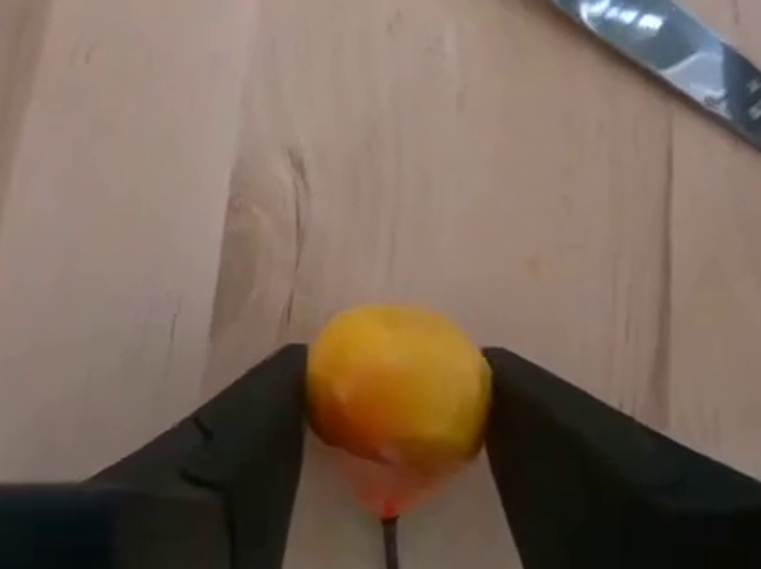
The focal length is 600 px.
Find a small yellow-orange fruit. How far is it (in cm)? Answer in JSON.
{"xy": [396, 387], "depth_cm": 8.9}
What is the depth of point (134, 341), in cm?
11.1
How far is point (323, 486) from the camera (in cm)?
11.0
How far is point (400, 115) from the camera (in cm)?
12.4
